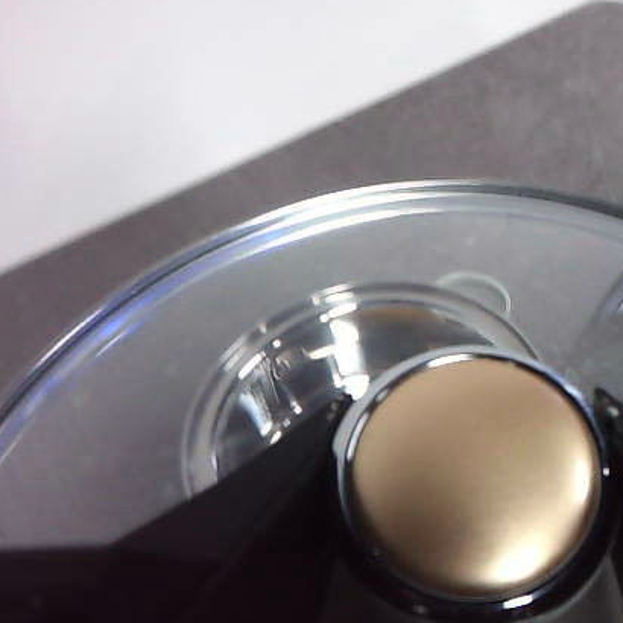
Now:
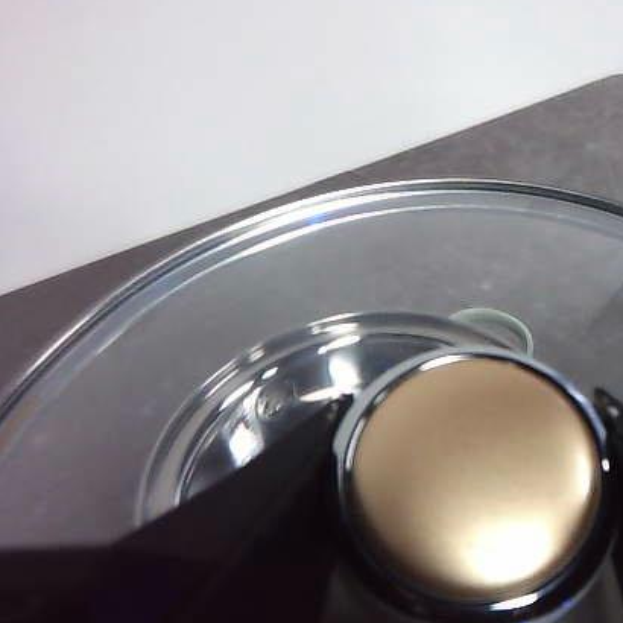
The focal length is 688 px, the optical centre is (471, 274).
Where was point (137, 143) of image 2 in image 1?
[129, 110]
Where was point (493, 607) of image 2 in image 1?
moved
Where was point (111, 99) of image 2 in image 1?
[101, 71]
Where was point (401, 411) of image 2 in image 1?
moved
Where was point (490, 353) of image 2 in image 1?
moved
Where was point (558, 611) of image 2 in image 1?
moved
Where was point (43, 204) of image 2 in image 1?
[46, 175]
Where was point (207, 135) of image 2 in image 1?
[195, 97]
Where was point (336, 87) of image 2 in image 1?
[316, 39]
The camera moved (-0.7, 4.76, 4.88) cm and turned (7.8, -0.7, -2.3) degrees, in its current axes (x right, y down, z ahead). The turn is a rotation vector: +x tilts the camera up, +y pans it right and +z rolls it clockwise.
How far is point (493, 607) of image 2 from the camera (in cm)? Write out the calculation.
In image 1: it moved, so can't triangulate
Depth ~ 8.6 cm
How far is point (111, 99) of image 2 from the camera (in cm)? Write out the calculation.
In image 1: (101, 71)
Lens distortion: small
With the camera's turn undone = (101, 71) rotated by (-7.8, 0.7, 2.3) degrees = (129, 157)
Shift in y = 157 - 99 = 58 px
Pixels from centre = 157 - 274 = -117 px
Depth = (focal length * move down - pixels from centre * move ahead) / shift = (688 * 4.76 - (-117) * 4.88) / 58 = (3274.88 - (-570.96)) / 58 = 3845.84 / 58 = 66.3 cm
